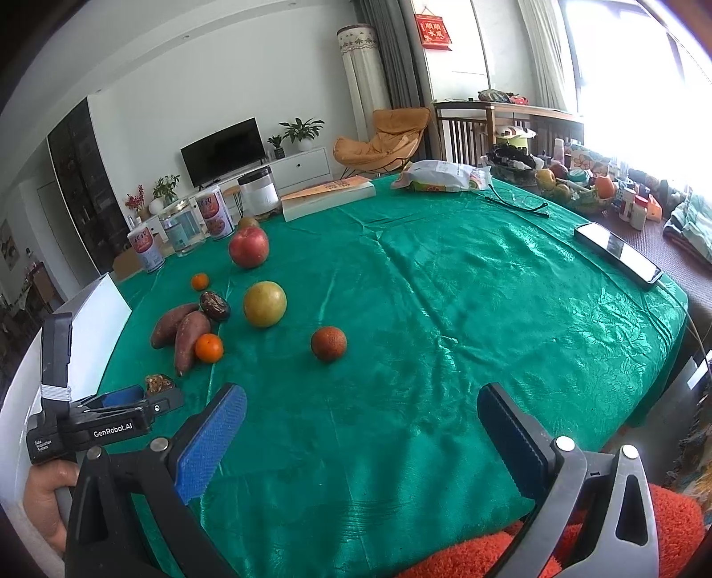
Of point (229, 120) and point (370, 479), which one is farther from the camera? Point (229, 120), it's more distant.
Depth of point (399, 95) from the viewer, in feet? Roughly 7.1 ft from the viewpoint.
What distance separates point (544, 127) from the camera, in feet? Estimated at 6.9 ft.
